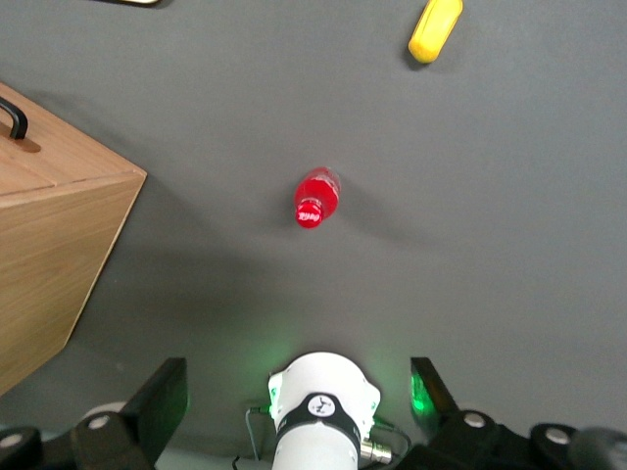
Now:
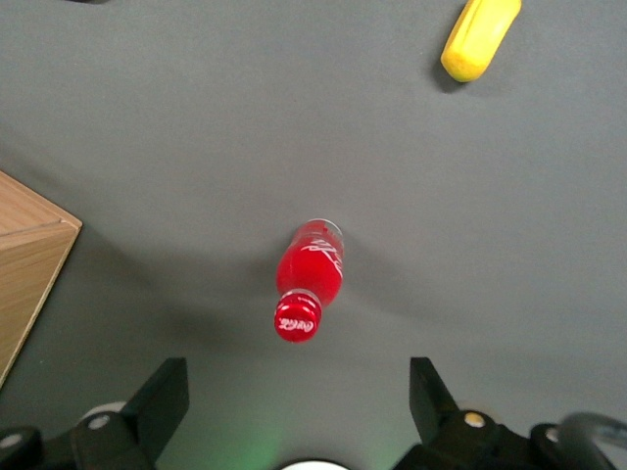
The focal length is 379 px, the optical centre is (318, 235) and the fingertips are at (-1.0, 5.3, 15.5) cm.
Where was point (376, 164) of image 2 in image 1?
[364, 124]
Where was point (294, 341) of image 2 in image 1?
[307, 228]
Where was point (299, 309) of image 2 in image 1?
[310, 207]
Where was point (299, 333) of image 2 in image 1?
[310, 222]
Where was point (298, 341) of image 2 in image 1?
[309, 228]
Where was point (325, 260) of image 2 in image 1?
[327, 186]
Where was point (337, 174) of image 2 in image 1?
[335, 133]
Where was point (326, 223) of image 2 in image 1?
[327, 169]
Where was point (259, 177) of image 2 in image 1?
[278, 136]
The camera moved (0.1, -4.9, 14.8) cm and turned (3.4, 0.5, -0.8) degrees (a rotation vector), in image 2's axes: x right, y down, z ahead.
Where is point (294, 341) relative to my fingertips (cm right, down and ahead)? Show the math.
In image 1: (307, 228)
Lens distortion: small
Corrected for the turn = (307, 228) rotated by (-3.4, -0.5, 0.8) degrees = (304, 250)
Shift in y = 250 - 341 = -91 px
Pixels from centre = 250 - 235 = 15 px
Depth = (focal length * move down - pixels from centre * move ahead) / shift = (379 * (-4.9) - 15 * 14.8) / (-91) = (-1857.1 - 222) / (-91) = -2079.1 / (-91) = 22.8 cm
Right of the camera = (x - centre x) * depth / focal length = (294 - 318) * 22.8 / 379 = -1.4 cm
Down from the camera = (y - centre y) * depth / focal length = (341 - 235) * 22.8 / 379 = 6.4 cm
From the fingertips = (right, down, depth) - fingertips = (-1.4, 6.4, 22.8) - (-1.0, 5.3, 15.5) = (-0.4, 1.1, 7.3) cm
Would the fingertips close on that exact spot? no
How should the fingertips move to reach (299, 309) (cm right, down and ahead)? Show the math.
In image 1: (310, 207)
Lens distortion: small
Corrected for the turn = (310, 207) rotated by (-3.4, -0.5, 0.8) degrees = (307, 229)
Shift in y = 229 - 309 = -80 px
Pixels from centre = 229 - 235 = -6 px
Depth = (focal length * move down - pixels from centre * move ahead) / shift = (379 * (-4.9) - (-6) * 14.8) / (-80) = (-1857.1 - (-88.8)) / (-80) = -1768.3 / (-80) = 22.1 cm
Right of the camera = (x - centre x) * depth / focal length = (299 - 318) * 22.1 / 379 = -1.1 cm
Down from the camera = (y - centre y) * depth / focal length = (309 - 235) * 22.1 / 379 = 4.3 cm
From the fingertips = (right, down, depth) - fingertips = (-1.1, 4.3, 22.1) - (-1.0, 5.3, 15.5) = (-0.1, -1.0, 6.6) cm
Would the fingertips close on that exact spot? no
